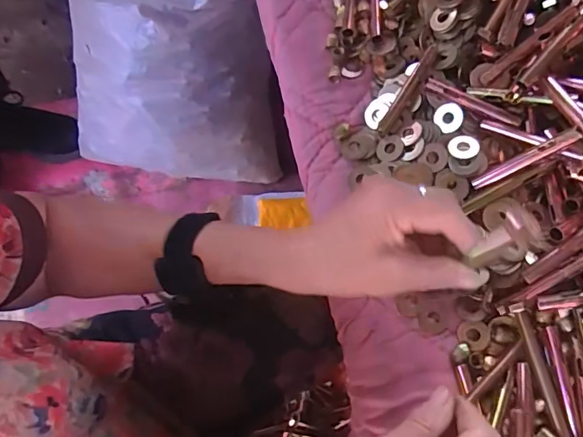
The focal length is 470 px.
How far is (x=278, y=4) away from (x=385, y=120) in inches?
6.27

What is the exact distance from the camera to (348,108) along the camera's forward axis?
425mm

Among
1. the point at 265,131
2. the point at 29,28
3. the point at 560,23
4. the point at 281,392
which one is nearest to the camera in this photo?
the point at 560,23

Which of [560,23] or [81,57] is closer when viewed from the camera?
[560,23]

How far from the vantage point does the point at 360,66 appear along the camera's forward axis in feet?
1.44

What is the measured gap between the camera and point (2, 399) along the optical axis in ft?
0.85

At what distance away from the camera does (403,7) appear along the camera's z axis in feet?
1.41

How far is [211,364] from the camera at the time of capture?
0.42 m

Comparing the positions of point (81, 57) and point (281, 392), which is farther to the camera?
point (81, 57)

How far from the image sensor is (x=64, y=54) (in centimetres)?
108.7

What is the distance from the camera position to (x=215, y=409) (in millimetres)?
439

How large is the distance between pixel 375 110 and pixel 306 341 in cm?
21.5

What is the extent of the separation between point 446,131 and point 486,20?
0.317 feet

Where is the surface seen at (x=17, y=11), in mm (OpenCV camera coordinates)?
(-676, -512, 1183)

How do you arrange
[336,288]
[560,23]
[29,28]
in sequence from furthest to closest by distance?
[29,28] → [560,23] → [336,288]

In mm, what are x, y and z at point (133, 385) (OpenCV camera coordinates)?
(-139, 148, 418)

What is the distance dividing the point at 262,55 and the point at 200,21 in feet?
0.54

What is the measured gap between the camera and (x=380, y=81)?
430mm

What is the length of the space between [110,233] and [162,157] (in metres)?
0.53

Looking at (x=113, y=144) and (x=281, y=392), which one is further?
(x=113, y=144)

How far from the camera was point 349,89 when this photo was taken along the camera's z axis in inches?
17.00

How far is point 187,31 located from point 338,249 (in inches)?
19.90

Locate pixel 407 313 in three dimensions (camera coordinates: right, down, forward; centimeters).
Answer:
(9.5, 7.7, 37.6)
